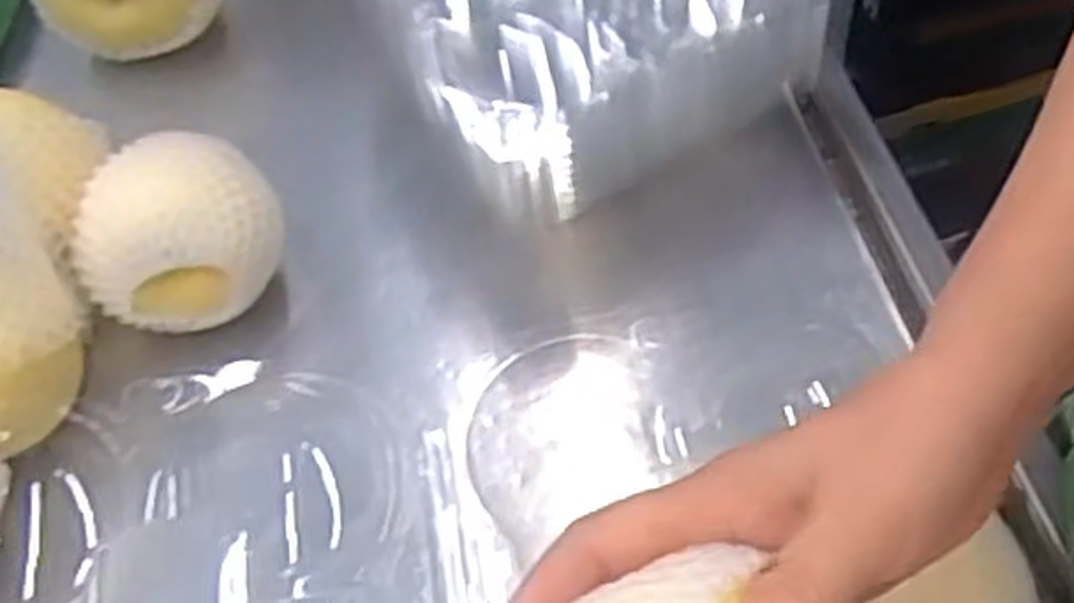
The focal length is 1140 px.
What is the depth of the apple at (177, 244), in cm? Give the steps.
Endpoints: (71, 236), (285, 235)
Physical size ≈ 10.0 cm
Apparent size = √((285 − 71)² + (236 − 235)²) = 214 px
Depth = focal length × physical size / apparent size = 1140 × 10.0 / 214 = 53.3 cm
